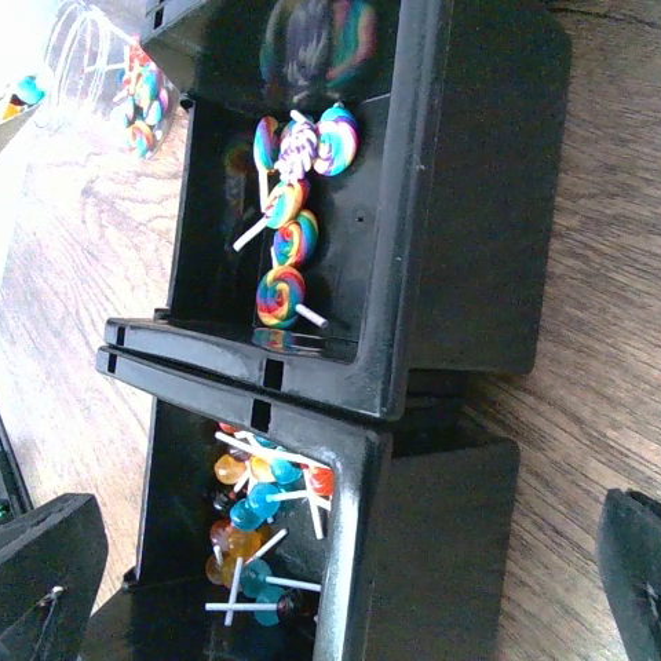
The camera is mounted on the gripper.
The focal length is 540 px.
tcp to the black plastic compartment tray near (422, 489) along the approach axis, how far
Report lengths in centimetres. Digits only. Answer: 2.6
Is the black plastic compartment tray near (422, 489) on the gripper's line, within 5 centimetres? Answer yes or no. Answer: yes
